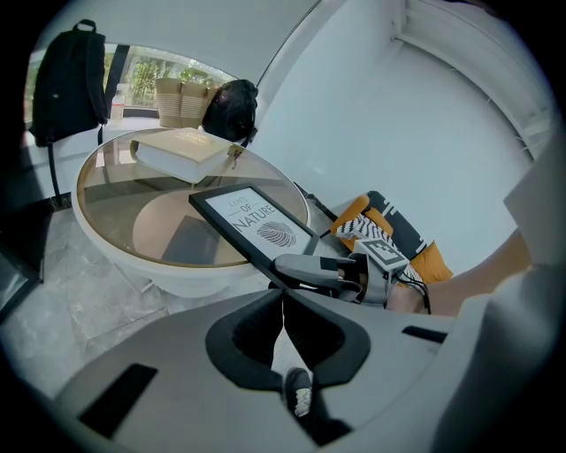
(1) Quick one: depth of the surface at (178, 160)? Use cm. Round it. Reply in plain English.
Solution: The surface at (178, 160) is at a depth of 19 centimeters.
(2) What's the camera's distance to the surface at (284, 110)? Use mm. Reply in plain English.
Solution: In this image, the depth of the surface at (284, 110) is roughly 1030 millimeters.
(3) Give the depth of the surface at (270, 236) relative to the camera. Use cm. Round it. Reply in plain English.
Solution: The camera sees the surface at (270, 236) at a depth of 21 centimeters.
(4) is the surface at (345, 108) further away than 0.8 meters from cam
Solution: yes
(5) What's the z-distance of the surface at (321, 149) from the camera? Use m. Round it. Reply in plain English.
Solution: The surface at (321, 149) appears at a camera distance of 1.59 meters.
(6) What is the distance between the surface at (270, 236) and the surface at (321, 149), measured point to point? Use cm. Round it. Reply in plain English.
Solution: The Euclidean distance from the surface at (270, 236) to the surface at (321, 149) measures 178 centimeters.
